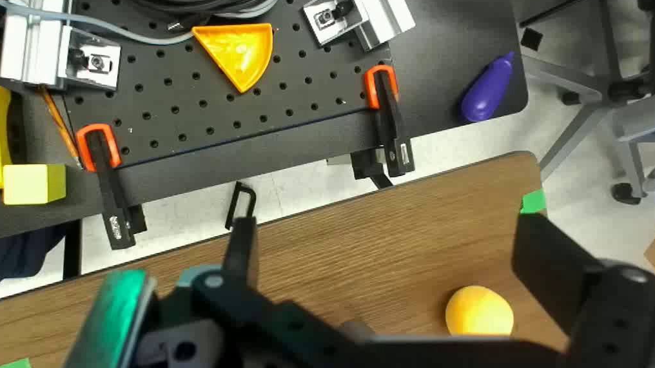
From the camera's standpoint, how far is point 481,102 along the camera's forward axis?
0.520 meters

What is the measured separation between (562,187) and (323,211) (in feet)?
3.909

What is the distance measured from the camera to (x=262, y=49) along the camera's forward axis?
44.9 centimetres

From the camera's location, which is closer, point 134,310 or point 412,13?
point 134,310

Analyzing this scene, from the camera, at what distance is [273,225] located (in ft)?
1.581

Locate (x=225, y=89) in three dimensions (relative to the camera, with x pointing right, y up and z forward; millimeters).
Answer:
(-99, 92, 455)

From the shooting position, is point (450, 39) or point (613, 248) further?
point (613, 248)

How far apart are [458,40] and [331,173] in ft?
2.474

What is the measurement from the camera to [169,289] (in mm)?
457

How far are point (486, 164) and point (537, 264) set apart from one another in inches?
16.32

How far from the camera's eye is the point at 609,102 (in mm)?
1365

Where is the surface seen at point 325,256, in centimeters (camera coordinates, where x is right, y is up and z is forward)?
(-0.3, -7.6, 49.8)

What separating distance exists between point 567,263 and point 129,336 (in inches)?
4.46

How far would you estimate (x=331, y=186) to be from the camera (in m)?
1.262

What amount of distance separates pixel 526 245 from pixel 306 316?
0.093 meters

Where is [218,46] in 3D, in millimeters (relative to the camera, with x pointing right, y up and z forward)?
(-103, 130, 440)

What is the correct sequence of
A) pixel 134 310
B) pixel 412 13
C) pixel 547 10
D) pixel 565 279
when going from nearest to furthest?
1. pixel 134 310
2. pixel 565 279
3. pixel 412 13
4. pixel 547 10

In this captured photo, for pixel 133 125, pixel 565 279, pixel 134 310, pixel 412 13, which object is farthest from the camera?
pixel 412 13

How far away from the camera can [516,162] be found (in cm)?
55.4

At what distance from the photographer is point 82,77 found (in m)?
0.414

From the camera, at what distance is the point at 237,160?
18.62 inches

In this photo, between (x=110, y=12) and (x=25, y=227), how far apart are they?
0.211 m

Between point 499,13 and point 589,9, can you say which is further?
point 589,9
